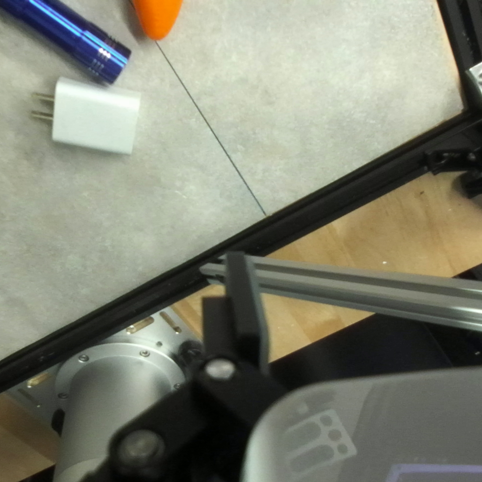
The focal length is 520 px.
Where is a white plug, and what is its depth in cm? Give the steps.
Location: (95, 110)
Edges: (78, 145), (89, 84)
Span in the image = √((89 - 78)² + (145 - 84)²) = 62 px
Physical span ≈ 3.9 cm
Distance = focal length × physical span / span in the image = 520 × 3.9 / 62 = 32.7 cm
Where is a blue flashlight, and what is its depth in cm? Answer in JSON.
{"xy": [83, 47], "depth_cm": 30.6}
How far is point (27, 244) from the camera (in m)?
0.404
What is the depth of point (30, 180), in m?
0.374
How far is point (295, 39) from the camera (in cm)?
33.1
